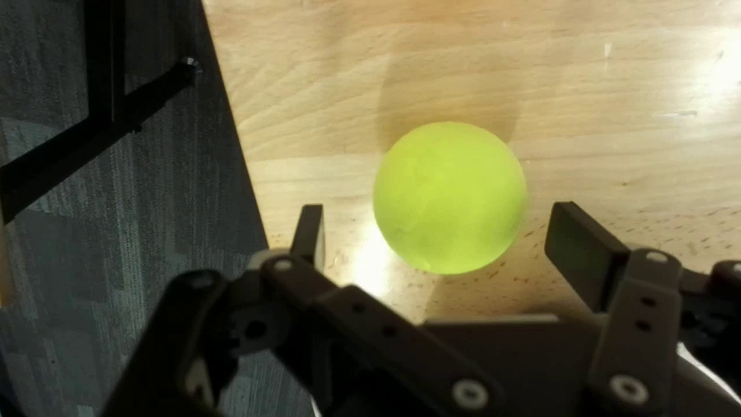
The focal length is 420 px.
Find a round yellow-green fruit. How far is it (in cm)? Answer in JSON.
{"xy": [450, 197], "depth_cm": 14.7}
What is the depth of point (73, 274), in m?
1.32
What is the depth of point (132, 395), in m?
0.07
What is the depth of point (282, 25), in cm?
17.4
